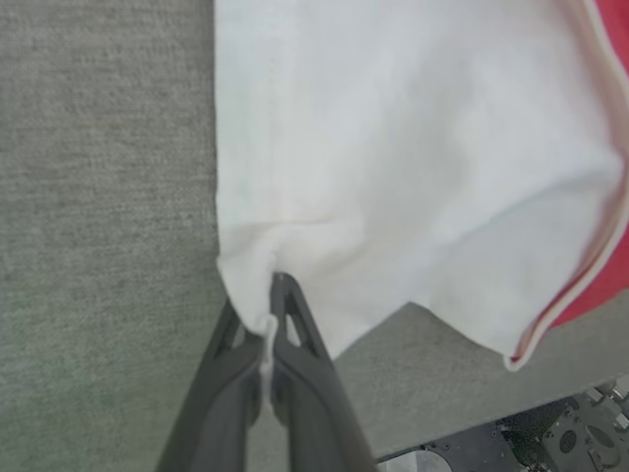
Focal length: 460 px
| depth of the point at [5, 37] | 79 millimetres |
| depth of the point at [574, 234] | 144 millimetres |
| the white cloth @ [400, 122]-the point at [341, 435] closer to camera | the point at [341, 435] |
